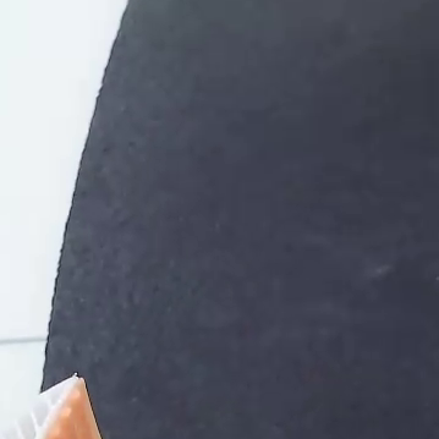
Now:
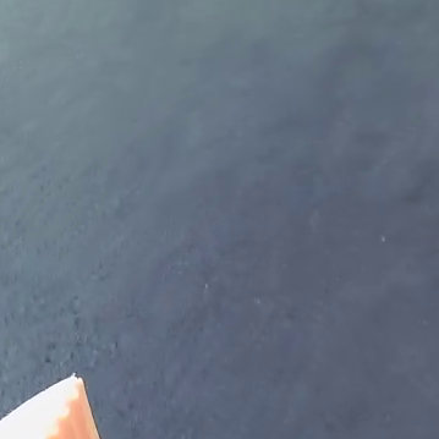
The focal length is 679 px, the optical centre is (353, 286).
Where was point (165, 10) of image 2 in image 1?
out of view
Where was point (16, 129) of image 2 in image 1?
[219, 27]
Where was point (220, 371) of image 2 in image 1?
[385, 152]
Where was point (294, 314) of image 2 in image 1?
[432, 122]
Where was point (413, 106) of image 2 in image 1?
out of view
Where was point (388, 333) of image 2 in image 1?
out of view
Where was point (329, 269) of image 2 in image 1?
out of view
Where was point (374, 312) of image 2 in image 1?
out of view
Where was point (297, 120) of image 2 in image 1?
[424, 21]
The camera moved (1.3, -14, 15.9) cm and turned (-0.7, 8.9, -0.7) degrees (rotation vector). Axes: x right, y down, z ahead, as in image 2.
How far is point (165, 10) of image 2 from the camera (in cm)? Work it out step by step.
Same point in image 1: out of view, so can't triangulate
Depth by eye ≈ 43.7 cm
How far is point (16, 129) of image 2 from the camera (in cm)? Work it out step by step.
Same point in image 1: (219, 27)
Lens distortion: too large to triangulate
Depth by eye ≈ 36.9 cm
